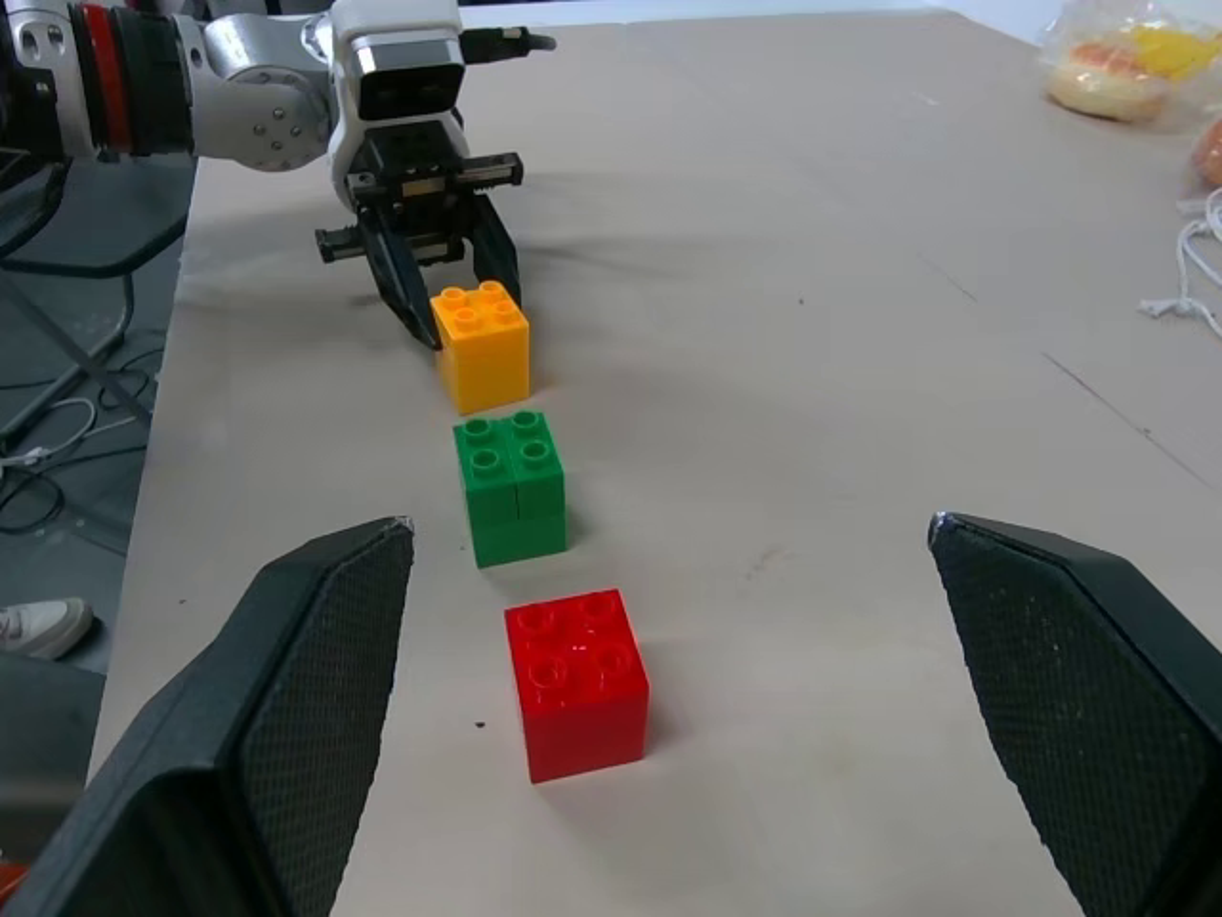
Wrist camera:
How broad is the red cube at (x=573, y=681)?
30 mm
Depth reading at the red cube at (x=573, y=681)?
178 mm
Please, the length of the red cube at (x=573, y=681)?
45 mm
